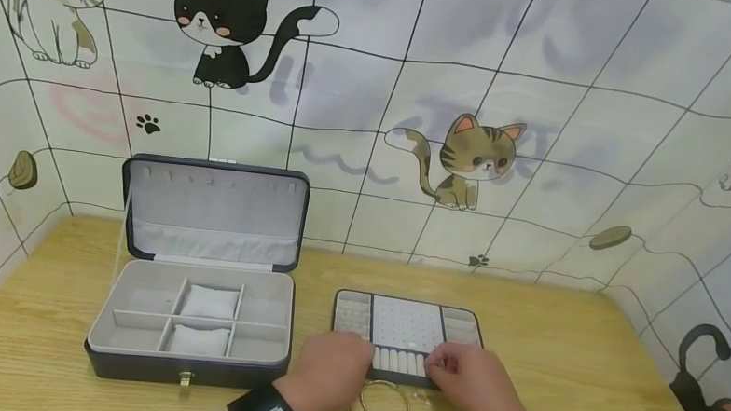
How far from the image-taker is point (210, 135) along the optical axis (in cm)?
62.2

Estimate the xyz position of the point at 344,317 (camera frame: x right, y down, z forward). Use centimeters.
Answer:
(-3.1, 18.0, 62.8)

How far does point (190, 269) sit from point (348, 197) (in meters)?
0.27

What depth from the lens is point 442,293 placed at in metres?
0.74

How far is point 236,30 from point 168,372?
0.46 meters

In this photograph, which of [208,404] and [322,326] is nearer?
[208,404]

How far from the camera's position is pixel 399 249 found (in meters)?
0.77

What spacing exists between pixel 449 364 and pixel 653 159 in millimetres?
402

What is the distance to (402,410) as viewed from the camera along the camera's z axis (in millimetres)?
550

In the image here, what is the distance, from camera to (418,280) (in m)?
0.76

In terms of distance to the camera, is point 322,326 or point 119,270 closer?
point 119,270

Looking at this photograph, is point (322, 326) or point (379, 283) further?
point (379, 283)

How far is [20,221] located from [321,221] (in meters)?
0.45

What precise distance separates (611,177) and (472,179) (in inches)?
7.28

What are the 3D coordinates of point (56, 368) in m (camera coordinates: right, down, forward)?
(-0.373, 0.218, 0.487)

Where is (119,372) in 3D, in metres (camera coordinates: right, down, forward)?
(-0.292, 0.220, 0.485)

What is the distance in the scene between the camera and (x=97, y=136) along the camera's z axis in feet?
2.01

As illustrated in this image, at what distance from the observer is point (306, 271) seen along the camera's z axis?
734mm

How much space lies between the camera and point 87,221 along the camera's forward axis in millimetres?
699

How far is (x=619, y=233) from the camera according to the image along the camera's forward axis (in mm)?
751

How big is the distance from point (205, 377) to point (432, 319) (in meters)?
0.34
